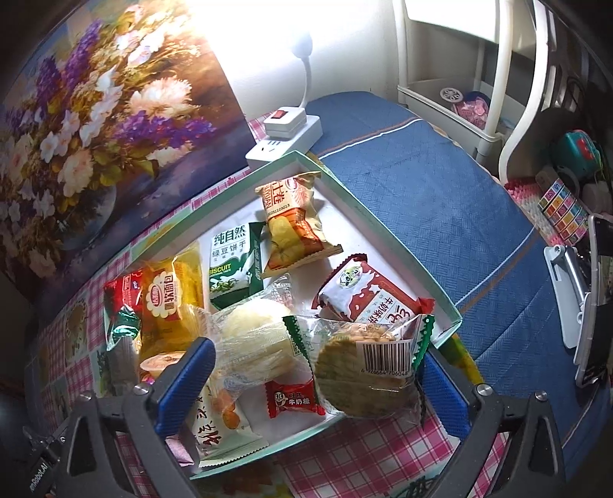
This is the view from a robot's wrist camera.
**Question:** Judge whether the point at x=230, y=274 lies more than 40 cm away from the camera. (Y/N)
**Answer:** N

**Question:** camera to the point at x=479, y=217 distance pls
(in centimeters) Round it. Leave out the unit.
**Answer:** 19

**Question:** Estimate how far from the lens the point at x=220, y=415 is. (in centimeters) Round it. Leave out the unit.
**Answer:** 14

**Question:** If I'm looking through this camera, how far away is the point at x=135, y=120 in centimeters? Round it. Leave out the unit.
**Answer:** 18

